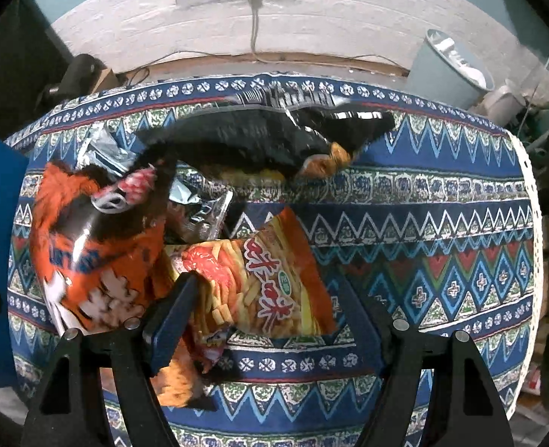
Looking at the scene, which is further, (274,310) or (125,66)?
(125,66)

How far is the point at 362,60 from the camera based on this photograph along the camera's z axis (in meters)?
0.603

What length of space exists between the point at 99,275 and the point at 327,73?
2.589 ft

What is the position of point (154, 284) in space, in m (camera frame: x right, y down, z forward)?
(-0.061, 0.031, 0.104)

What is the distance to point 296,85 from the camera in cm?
15.6

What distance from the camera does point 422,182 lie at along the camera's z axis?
159mm

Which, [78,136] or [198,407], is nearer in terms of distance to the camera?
[198,407]

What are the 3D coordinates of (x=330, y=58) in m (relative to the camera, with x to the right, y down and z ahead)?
(0.189, -0.545, 0.614)

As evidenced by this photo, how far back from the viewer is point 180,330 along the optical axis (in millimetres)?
84

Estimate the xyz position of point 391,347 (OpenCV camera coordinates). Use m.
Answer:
(0.040, 0.042, 0.064)

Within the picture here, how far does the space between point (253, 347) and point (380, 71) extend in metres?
0.878

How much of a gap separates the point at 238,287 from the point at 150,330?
4.8 centimetres

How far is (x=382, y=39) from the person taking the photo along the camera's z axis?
50.1 cm

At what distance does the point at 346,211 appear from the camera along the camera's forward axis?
0.521ft

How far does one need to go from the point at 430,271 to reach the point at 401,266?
0.029 meters

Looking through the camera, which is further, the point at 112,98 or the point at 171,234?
the point at 112,98

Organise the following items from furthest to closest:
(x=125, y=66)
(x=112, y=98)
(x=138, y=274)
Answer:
(x=125, y=66)
(x=112, y=98)
(x=138, y=274)

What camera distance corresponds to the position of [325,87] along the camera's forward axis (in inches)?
6.15

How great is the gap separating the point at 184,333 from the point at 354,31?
801mm

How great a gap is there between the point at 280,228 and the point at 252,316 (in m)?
0.052

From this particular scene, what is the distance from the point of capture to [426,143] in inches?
6.16

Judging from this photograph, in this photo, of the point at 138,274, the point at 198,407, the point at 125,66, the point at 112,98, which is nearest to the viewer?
the point at 138,274

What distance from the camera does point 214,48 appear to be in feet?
1.930
